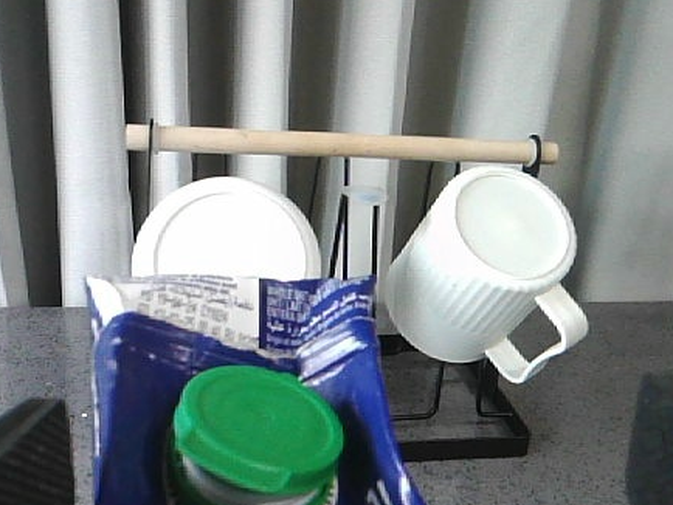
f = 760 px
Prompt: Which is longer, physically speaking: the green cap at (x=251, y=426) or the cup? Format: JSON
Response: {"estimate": "cup"}

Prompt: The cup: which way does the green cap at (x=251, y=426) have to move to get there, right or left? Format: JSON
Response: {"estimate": "right"}

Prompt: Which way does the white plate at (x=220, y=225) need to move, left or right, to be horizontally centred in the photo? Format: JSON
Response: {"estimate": "right"}

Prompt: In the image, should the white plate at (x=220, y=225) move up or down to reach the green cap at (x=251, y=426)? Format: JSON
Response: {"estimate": "down"}

